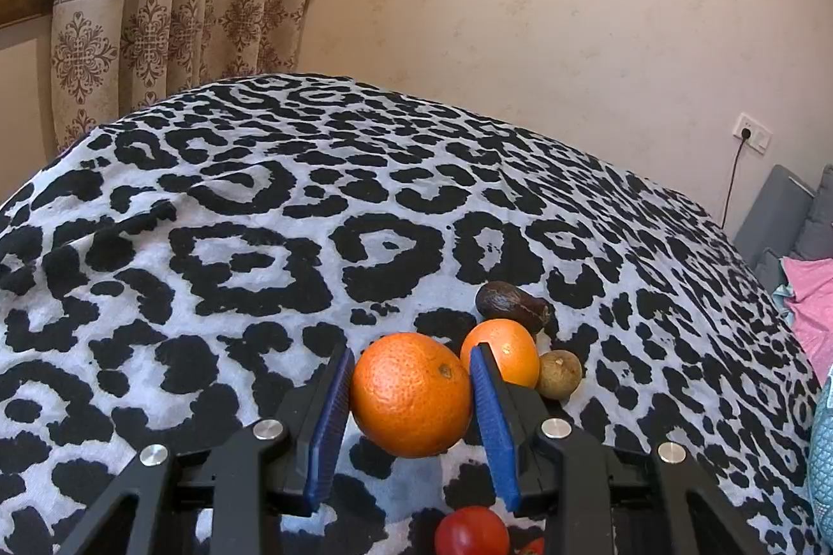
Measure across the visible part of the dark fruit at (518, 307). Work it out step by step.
Actual span ≈ 4.1 cm
Edges: (477, 294), (550, 318)
Span in the image = √((550 − 477)² + (318 − 294)²) = 77 px
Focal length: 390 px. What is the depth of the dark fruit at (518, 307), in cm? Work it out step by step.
Distance from the camera = focal length × actual span / span in the image = 390 × 4.1 / 77 = 20.8 cm
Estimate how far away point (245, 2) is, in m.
0.718
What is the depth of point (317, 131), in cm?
35.2
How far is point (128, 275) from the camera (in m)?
0.170
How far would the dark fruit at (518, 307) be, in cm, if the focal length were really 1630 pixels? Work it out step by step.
Distance from the camera = focal length × actual span / span in the image = 1630 × 4.1 / 77 = 86.8 cm
